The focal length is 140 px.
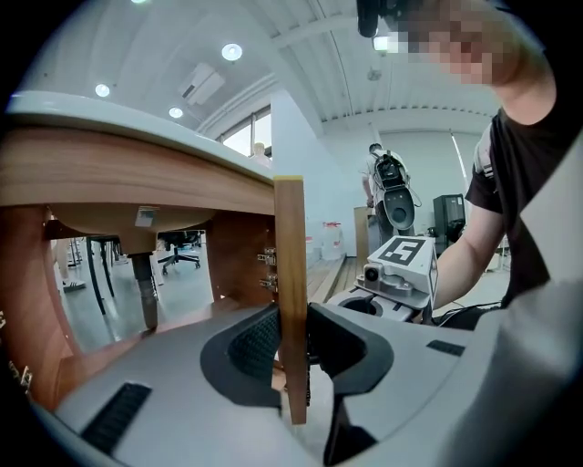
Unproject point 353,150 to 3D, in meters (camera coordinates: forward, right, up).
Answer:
(2.318, 1.186, 1.684)

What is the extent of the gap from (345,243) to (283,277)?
2.62 meters

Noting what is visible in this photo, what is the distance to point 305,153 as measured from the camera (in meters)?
2.74

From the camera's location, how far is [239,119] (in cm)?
387.2

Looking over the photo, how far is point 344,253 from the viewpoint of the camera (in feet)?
7.53

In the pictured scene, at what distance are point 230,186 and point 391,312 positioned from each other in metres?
0.27

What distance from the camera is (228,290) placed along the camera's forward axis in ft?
1.50

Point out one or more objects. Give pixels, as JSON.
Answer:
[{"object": "drain pipe", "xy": [141, 282]}]

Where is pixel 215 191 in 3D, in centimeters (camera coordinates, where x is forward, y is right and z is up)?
(18.2, -11.4, 6.6)

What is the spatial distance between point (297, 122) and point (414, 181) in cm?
285.7

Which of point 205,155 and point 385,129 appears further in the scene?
point 385,129

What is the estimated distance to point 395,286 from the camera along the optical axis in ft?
0.43

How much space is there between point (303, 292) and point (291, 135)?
3653 millimetres

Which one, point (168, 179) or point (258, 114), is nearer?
point (168, 179)

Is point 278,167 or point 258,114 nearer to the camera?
point 278,167

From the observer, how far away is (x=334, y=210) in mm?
2588

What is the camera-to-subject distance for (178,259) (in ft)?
4.55

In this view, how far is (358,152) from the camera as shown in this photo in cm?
229.0
